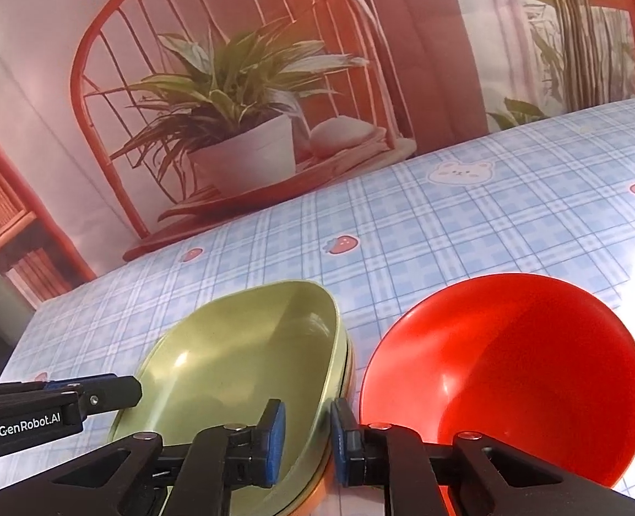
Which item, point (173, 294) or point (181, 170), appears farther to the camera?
point (181, 170)

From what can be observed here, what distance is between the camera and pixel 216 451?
0.254 feet

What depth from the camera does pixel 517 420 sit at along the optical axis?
0.171m

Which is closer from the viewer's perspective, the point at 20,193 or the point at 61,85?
the point at 61,85

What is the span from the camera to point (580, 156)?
12.97 inches

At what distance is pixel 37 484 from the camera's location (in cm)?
5.4

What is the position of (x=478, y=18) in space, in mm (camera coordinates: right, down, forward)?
(209, -320, 444)

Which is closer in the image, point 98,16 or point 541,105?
point 98,16

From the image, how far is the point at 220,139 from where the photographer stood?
1.705 feet

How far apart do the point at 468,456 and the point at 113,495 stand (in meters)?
0.070

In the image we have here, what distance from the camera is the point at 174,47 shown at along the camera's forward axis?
440 millimetres

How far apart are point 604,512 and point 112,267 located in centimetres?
69.0

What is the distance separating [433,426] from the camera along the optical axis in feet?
0.591

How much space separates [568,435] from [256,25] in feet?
1.627

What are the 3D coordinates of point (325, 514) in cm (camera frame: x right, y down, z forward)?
(0.5, 12.3, 17.2)

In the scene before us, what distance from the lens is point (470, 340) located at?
0.622 ft

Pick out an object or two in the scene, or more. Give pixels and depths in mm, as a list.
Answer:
- red bowl [518, 367]: 181 mm

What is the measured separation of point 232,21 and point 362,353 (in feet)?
1.346
